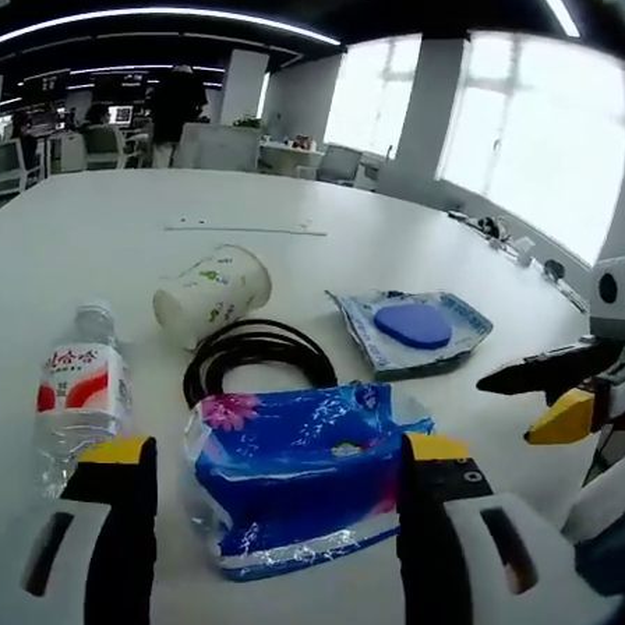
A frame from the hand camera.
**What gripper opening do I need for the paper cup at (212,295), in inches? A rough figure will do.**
2 inches

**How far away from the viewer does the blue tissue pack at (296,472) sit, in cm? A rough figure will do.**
13 centimeters

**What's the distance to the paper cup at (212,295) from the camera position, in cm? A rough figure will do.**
21 centimeters

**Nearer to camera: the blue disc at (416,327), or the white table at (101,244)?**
the blue disc

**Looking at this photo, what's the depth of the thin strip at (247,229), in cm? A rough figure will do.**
48 centimeters

